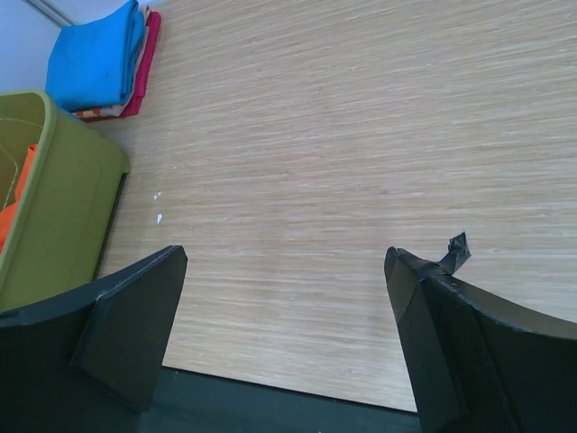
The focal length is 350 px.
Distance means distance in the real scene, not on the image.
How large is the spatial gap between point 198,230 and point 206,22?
408 millimetres

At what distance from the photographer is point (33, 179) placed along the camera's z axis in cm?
47.2

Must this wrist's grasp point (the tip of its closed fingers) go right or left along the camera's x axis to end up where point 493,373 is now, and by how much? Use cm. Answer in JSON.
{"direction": "right", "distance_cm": 4.5}

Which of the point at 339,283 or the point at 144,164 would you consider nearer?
the point at 339,283

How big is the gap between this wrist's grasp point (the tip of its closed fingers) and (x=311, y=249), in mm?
315

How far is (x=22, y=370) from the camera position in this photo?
0.199ft

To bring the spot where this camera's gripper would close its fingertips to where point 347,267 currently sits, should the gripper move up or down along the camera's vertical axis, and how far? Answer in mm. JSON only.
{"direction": "down", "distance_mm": 45}

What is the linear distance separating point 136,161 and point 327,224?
393 millimetres

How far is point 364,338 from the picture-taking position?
0.408 m

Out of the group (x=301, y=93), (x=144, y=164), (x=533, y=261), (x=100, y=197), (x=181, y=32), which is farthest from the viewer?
(x=181, y=32)

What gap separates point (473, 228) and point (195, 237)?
0.383 meters

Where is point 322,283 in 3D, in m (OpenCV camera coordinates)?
(0.041, 0.085, 0.445)

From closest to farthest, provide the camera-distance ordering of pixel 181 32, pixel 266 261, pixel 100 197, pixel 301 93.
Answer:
pixel 266 261, pixel 301 93, pixel 100 197, pixel 181 32

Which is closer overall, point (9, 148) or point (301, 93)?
point (301, 93)

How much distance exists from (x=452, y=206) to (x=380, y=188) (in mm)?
87

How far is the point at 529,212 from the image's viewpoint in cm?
37.2

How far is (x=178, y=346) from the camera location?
506 millimetres

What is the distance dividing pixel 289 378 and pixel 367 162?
0.288 meters

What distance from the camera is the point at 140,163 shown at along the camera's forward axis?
637 mm

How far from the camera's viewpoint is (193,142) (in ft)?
1.960

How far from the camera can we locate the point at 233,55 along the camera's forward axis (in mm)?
611

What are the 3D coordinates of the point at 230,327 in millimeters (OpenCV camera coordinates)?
(-81, 151, 482)

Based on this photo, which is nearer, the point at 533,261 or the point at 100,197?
the point at 533,261

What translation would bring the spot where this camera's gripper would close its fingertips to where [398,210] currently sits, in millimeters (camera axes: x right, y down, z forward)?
(135, -25, 279)

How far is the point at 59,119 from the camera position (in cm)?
50.4

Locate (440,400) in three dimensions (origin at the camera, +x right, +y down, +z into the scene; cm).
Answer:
(4.2, 5.1, 9.8)

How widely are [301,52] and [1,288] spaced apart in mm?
533
